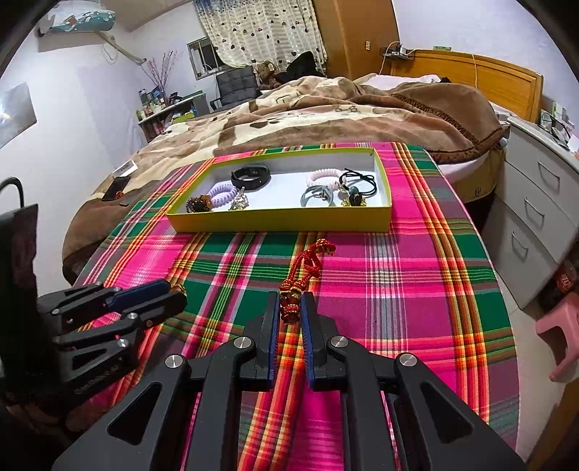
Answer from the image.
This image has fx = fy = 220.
How far from the camera would you say the spot at pixel (464, 218) is? (in millimetres) 206
Less than 500 mm between the lens and the spot at pixel (309, 89)? Answer yes or no. No.
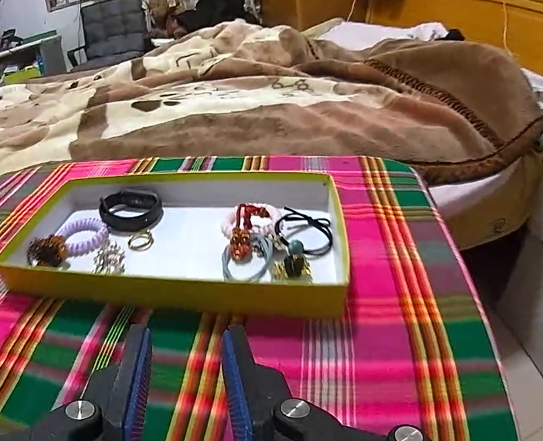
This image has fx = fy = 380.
How far from the camera would you say the spot at pixel (297, 74) is? (in millimetres) 1122
Less than 700 mm between the lens and the spot at pixel (192, 61)? Answer yes or no. No.
